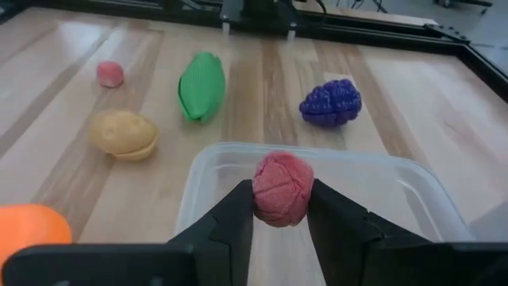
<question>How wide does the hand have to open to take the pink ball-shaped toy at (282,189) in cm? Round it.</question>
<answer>Roughly 2 cm</answer>
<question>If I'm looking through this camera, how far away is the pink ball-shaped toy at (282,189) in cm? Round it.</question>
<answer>Roughly 9 cm</answer>
